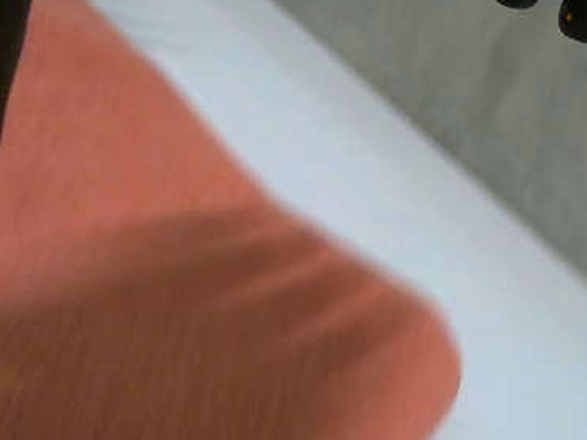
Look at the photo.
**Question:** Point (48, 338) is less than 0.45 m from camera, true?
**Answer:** Yes

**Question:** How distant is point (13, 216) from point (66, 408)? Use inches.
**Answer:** Approximately 3.1 in

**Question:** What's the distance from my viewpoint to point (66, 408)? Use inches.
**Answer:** Approximately 7.1 in

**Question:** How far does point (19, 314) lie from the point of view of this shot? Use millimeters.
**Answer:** Approximately 196 mm

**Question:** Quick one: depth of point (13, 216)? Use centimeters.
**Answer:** Approximately 22.6 cm

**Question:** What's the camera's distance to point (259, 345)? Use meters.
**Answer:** Approximately 0.244 m

